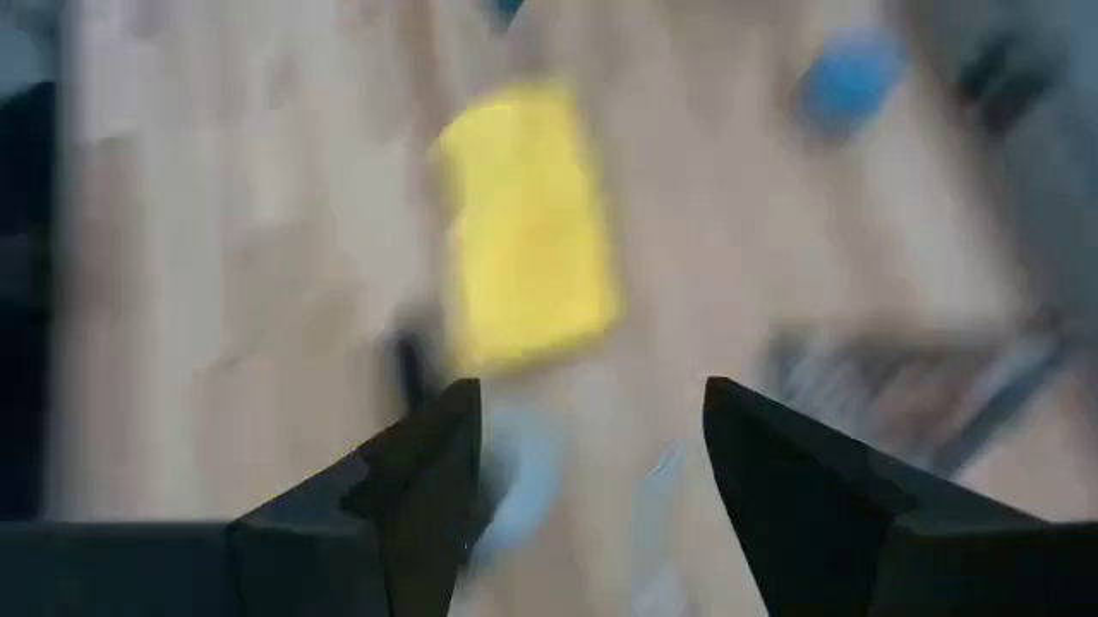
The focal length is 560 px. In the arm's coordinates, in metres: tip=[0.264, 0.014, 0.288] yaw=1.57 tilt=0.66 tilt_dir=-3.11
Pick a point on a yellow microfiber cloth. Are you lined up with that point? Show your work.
Yellow microfiber cloth: at (536, 290)
Where the gripper would land if it went straight down: (574, 463)
Error right in the picture ≈ -0.026 m
Error up in the picture ≈ 0.119 m
Picture right, in the arm's axes = (cos(yaw), sin(yaw)) = (cos(1.57), sin(1.57)) = (0.001, 1.000)
Picture up, in the arm's axes = (-sin(yaw), cos(yaw)) = (-1.000, 0.001)
Move = error right × picture right + error up × picture up = -0.026 × (0.001, 1.000) + 0.119 × (-1.000, 0.001) = (-0.119, -0.026) m
Goal = tip + move = (0.264, 0.014) + (-0.119, -0.026) = (0.145, -0.012) m
Distance to move = √((-0.119)² + (-0.026)²) = 0.122 m
Lined up (within 0.02 m)? 0.122 ≥ 0.02, so no
